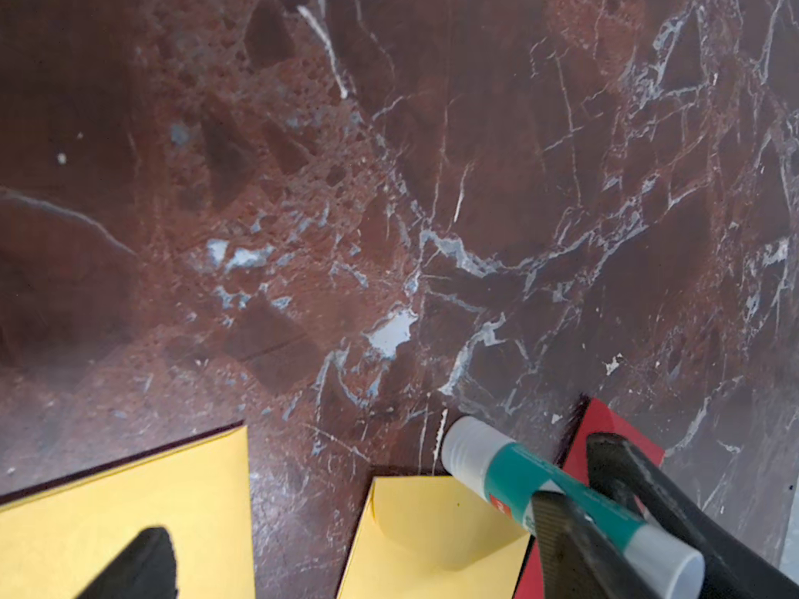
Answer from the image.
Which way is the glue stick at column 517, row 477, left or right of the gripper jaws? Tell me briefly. Looks like right.
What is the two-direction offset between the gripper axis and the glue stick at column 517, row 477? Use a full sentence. The gripper should go 5.4 cm to the right and 6.0 cm down.
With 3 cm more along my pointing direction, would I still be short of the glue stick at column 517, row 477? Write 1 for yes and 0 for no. 1
